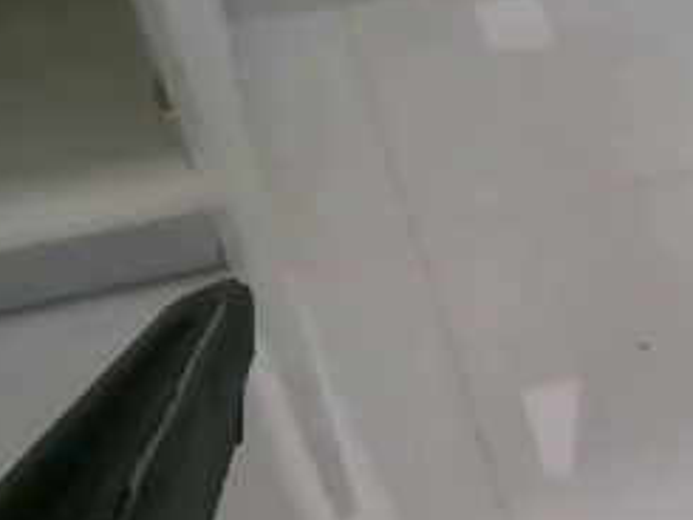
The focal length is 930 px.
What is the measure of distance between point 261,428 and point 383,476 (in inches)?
5.09

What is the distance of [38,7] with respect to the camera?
3.984ft

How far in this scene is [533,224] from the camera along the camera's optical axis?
39.61 inches

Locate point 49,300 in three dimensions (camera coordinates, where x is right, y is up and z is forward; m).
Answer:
(-0.305, -0.046, 1.050)

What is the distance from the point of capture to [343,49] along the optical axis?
4.237 ft

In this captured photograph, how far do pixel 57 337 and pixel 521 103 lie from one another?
0.598 m

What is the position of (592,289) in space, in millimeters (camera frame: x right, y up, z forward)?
(253, -30, 927)

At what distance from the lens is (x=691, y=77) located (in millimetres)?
1143

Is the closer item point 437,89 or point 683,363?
point 683,363

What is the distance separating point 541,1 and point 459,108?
0.261m

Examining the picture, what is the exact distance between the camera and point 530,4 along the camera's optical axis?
130.4 centimetres

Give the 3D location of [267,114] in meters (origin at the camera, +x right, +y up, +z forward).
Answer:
(-0.093, 0.179, 1.209)

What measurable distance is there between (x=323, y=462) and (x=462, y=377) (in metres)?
0.153

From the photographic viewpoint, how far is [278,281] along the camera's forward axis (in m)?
1.012

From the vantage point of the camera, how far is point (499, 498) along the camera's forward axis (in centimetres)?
78.1

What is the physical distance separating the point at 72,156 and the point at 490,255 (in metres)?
0.434

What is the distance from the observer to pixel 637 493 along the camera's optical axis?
75.5cm

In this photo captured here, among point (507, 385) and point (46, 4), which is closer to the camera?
point (507, 385)

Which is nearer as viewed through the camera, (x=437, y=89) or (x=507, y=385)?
(x=507, y=385)

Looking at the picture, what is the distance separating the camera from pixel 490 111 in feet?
3.785

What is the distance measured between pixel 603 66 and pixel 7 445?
817 mm
